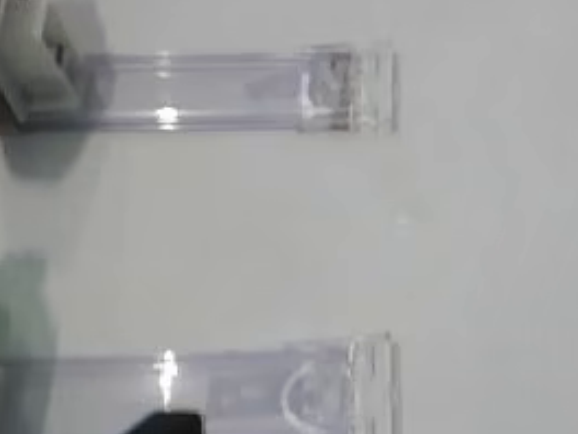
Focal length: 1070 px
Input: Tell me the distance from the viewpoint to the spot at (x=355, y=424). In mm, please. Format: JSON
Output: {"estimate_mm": 344}
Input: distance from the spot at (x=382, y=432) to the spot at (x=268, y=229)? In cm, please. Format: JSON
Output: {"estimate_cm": 8.8}
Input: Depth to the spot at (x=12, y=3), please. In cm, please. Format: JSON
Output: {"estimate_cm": 39.6}
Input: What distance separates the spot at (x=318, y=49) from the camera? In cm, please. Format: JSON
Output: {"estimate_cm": 42.7}
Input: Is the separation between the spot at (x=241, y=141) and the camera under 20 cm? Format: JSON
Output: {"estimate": false}
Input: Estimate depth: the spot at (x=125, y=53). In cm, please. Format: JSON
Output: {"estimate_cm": 43.8}
